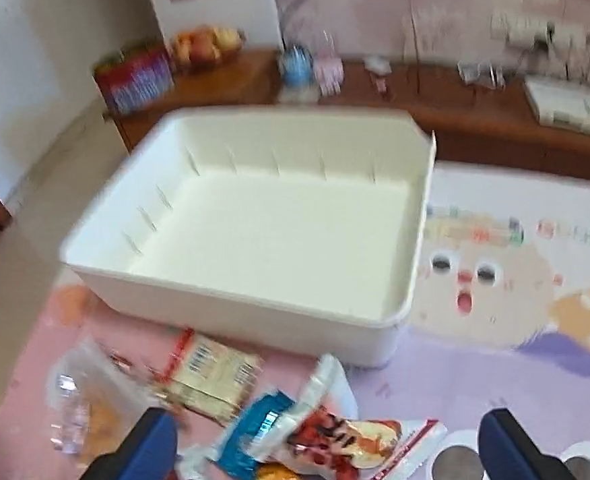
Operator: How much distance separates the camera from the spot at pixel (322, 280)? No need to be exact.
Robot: 38 centimetres
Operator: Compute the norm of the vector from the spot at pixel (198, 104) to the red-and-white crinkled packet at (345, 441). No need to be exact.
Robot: 109 centimetres
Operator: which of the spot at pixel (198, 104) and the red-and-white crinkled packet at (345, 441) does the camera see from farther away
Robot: the spot at pixel (198, 104)
